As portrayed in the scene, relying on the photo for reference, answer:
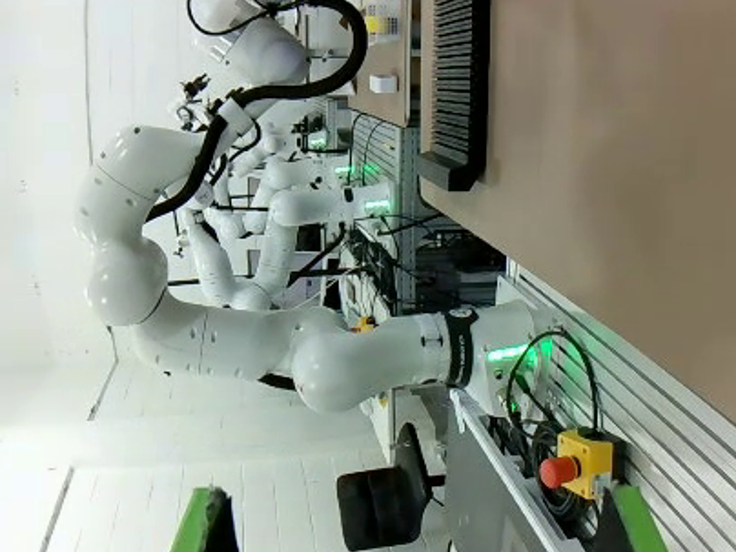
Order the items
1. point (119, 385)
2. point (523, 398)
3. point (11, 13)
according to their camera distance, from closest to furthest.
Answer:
point (523, 398), point (11, 13), point (119, 385)

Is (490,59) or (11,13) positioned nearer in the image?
(490,59)

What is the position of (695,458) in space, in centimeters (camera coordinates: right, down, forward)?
(35.9, 19.8, 64.0)

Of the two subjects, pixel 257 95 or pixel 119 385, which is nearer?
pixel 257 95

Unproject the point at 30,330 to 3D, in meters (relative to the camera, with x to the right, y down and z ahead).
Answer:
(-2.954, 0.444, 5.196)

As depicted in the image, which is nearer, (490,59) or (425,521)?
(490,59)

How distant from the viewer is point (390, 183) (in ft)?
7.09

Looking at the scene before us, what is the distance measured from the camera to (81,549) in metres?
3.25

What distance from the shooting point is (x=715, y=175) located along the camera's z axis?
1.301 ft

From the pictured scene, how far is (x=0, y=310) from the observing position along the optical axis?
507.5cm

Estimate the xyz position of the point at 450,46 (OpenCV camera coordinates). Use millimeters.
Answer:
(113, -321, 872)

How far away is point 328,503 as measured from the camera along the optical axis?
12.651ft

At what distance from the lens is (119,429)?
4529mm

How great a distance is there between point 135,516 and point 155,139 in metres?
3.37

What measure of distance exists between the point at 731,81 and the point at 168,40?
16.229 feet

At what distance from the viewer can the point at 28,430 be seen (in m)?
4.38

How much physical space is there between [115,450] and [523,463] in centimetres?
387.1

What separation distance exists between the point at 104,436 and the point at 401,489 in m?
2.49

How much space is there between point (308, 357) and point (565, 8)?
2.011ft

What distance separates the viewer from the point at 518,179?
0.73 metres

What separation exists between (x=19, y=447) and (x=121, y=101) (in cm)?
270.6

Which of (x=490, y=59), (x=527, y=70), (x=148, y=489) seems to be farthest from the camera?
(x=148, y=489)

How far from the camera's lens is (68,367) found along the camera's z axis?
540.4 centimetres
